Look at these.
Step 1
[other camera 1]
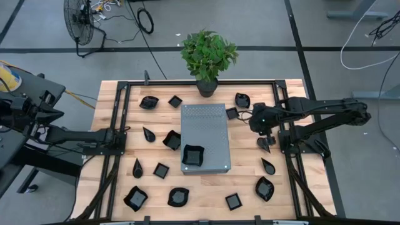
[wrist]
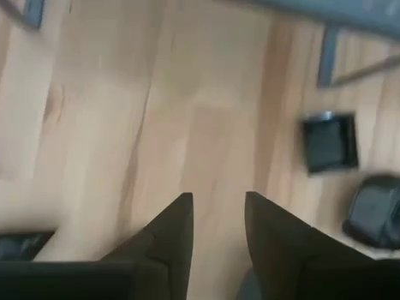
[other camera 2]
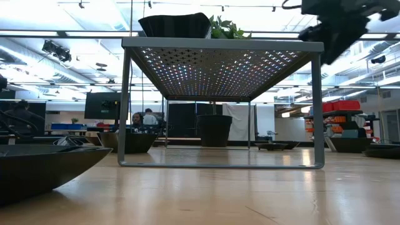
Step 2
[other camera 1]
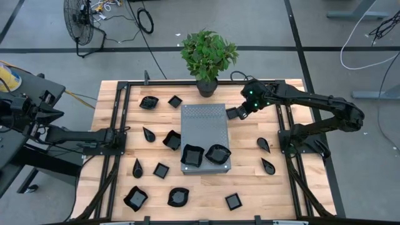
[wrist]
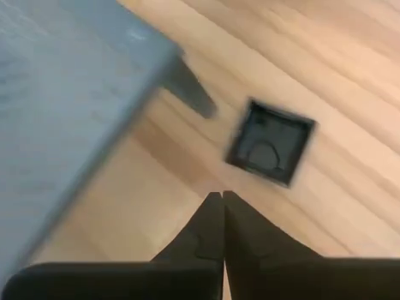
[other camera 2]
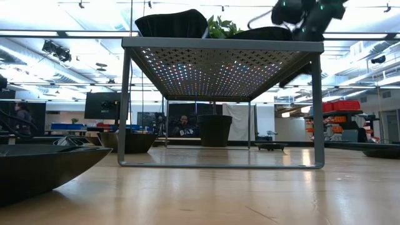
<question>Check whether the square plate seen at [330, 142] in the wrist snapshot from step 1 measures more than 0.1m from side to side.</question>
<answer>Nope.</answer>
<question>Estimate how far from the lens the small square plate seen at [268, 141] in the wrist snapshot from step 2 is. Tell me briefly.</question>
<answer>I'd say 0.253m.</answer>
